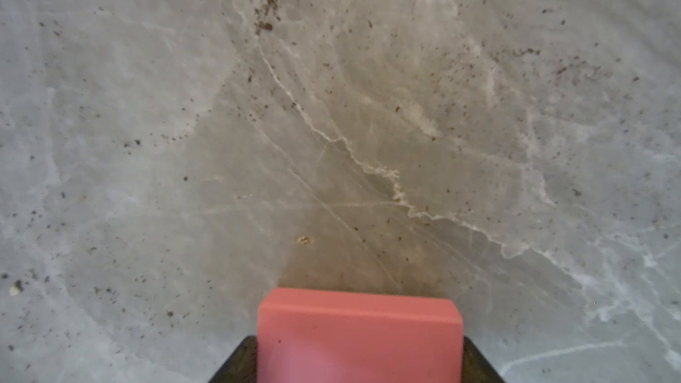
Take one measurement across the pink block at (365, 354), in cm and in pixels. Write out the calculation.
Actual size ≈ 5.8 cm
Edge pixels: (257, 347), (461, 361)
Size in pixels = √((461 - 257)² + (361 - 347)²) = 204 px
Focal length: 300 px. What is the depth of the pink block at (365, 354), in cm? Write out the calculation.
Distance = focal length × actual size / size in pixels = 300 × 5.8 / 204 = 8.5 cm
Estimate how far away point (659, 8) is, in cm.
10.0
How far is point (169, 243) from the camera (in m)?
0.10
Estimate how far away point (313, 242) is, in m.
0.10
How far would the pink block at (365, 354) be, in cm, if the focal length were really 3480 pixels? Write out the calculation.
Distance = focal length × actual size / size in pixels = 3480 × 5.8 / 204 = 98.9 cm
